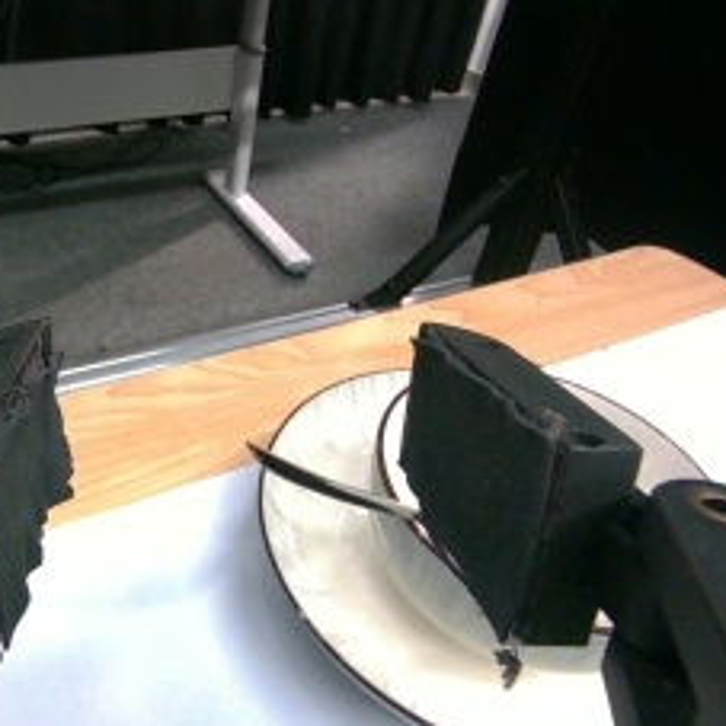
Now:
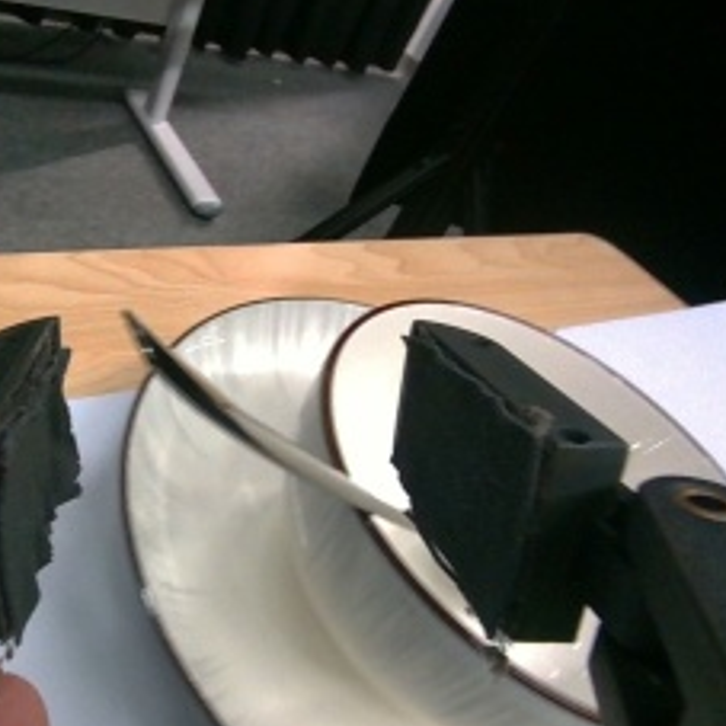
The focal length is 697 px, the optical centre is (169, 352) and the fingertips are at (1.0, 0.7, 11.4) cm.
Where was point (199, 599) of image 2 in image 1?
[326, 597]
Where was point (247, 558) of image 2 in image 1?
[358, 568]
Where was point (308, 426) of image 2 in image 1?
[373, 470]
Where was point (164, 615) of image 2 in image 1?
[302, 605]
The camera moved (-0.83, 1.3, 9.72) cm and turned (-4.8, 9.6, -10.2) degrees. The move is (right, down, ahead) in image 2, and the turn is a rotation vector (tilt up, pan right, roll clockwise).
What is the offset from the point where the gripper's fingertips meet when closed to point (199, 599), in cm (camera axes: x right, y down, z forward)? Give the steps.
Match in image 1: (326, 597)
Lens distortion: small
With the camera's turn undone = (326, 597) rotated by (4.8, -9.6, 10.2) degrees = (166, 542)
Disparity in y = 542 - 599 = -57 px
Pixels from centre = 542 - 352 = 190 px
Depth = (focal length · move down - pixels from centre · move ahead) / disparity = (697 · 1.3 - 190 · 9.72) / (-57) = (906.1 - 1846.8) / (-57) = -940.7 / (-57) = 16.5 cm
Right of the camera = (x - centre x) · depth / focal length = (199 - 169) · 16.5 / 697 = 0.7 cm
Down from the camera = (y - centre y) · depth / focal length = (599 - 352) · 16.5 / 697 = 5.8 cm
Offset = (right, down, depth) - fingertips = (0.7, 5.8, 16.5) - (1.0, 0.7, 11.4) = (-0.3, 5.1, 5.1) cm
Is that point where the fingertips would close? no
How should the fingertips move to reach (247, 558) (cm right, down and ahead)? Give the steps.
Match in image 1: (358, 568)
Lens distortion: small
With the camera's turn undone = (358, 568) rotated by (4.8, -9.6, 10.2) degrees = (201, 519)
Disparity in x = 201 - 247 = -46 px
Pixels from centre = 201 - 169 = 32 px
Depth = (focal length · move right - pixels from centre · move ahead) / disparity = (697 · (-0.83) - 32 · 9.72) / (-46) = (-578.51 - 311.04) / (-46) = -889.55 / (-46) = 19.3 cm
Right of the camera = (x - centre x) · depth / focal length = (247 - 169) · 19.3 / 697 = 2.2 cm
Down from the camera = (y - centre y) · depth / focal length = (558 - 352) · 19.3 / 697 = 5.7 cm
Offset = (right, down, depth) - fingertips = (2.2, 5.7, 19.3) - (1.0, 0.7, 11.4) = (1.2, 5.0, 7.9) cm
Is that point where the fingertips would close? no
